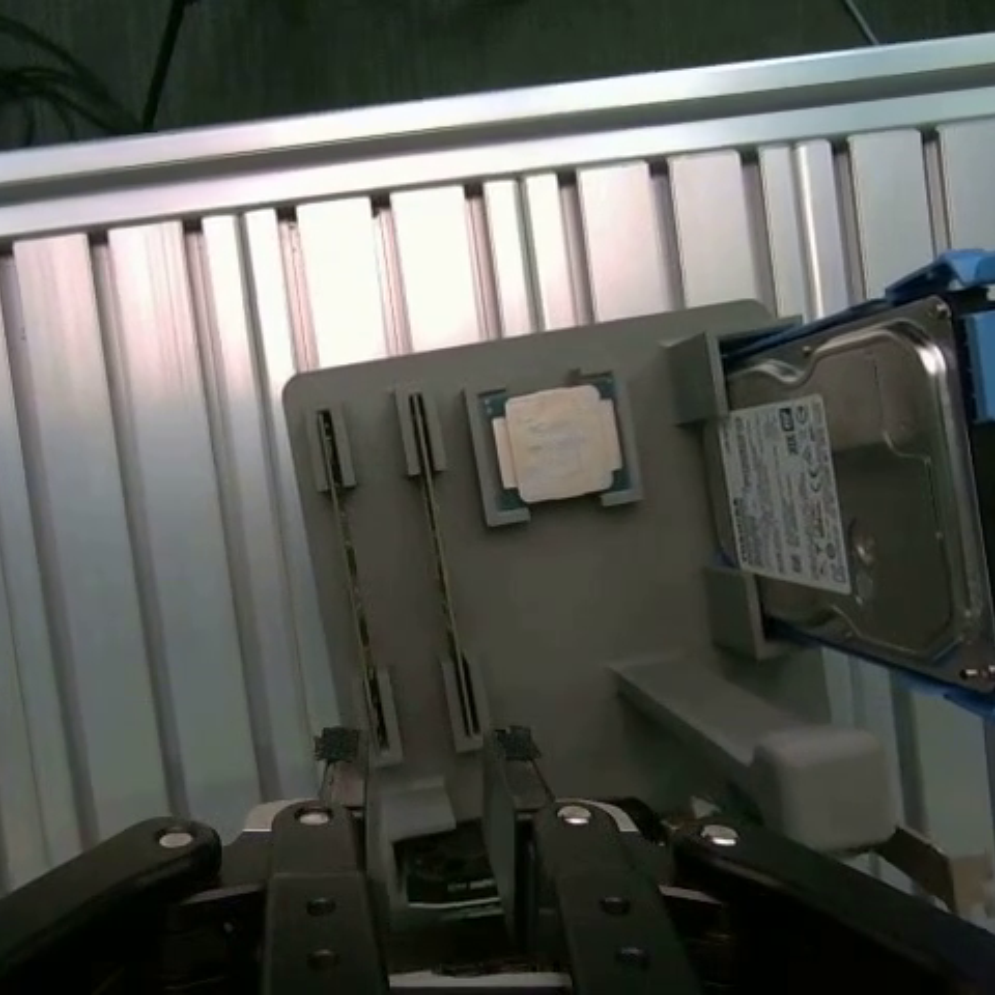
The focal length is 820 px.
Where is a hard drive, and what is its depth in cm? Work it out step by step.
Position in the image: (857, 498)
Edges: (829, 324), (921, 671)
Apparent span = sqrt((921 - 829)^2 + (671 - 324)^2) = 359 px
Physical span ≈ 10.2 cm
Depth = focal length * physical span / apparent span = 820 * 10.2 / 359 = 23.3 cm
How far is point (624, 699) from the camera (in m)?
0.342
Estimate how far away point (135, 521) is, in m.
0.346
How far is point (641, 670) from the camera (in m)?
0.335
